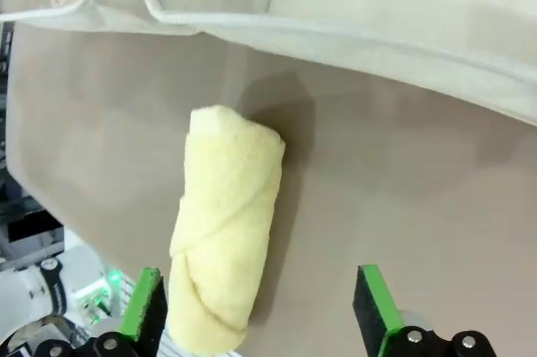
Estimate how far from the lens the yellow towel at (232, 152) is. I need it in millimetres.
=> The depth is 253 millimetres.
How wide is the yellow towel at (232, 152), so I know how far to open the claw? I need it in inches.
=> 3.0 inches or so.
